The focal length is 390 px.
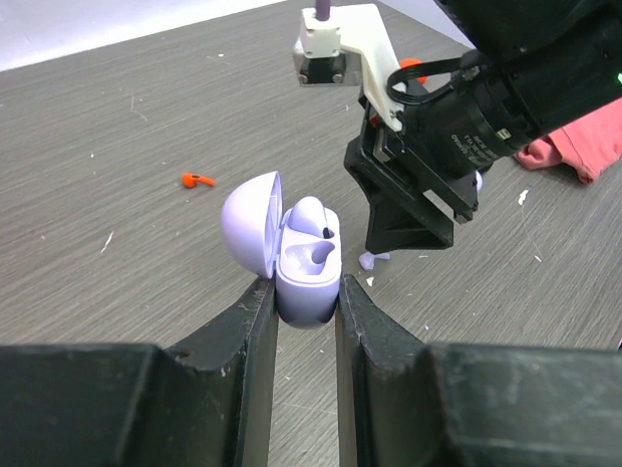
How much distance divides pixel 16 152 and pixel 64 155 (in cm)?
4.8

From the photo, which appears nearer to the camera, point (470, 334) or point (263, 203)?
point (263, 203)

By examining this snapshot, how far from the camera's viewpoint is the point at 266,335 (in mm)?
105

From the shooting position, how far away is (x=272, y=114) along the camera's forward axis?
1.645ft

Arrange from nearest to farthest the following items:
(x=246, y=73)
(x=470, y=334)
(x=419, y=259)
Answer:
(x=470, y=334) → (x=419, y=259) → (x=246, y=73)

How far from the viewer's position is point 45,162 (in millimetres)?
404

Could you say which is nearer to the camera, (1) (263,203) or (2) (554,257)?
(1) (263,203)

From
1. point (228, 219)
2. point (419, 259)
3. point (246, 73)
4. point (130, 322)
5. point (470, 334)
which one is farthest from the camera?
point (246, 73)

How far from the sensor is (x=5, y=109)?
44.7cm

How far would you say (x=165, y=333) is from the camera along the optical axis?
30.6cm

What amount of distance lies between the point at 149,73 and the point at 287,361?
434mm

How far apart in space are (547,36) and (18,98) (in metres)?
0.54

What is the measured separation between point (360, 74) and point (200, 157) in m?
0.27

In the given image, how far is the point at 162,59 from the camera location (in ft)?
1.81

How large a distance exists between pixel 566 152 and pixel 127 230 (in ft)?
1.64

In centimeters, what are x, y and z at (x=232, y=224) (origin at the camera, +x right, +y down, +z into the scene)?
(-2.3, -0.3, 11.6)

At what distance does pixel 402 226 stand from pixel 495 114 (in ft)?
0.33

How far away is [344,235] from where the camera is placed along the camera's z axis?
391mm

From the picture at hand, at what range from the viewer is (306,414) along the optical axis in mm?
281

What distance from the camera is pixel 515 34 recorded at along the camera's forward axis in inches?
6.63

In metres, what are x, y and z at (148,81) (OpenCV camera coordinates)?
(-0.214, -0.200, 0.516)

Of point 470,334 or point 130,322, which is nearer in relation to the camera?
point 130,322

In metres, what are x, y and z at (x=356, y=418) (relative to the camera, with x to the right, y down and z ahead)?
(0.009, 0.035, 0.073)
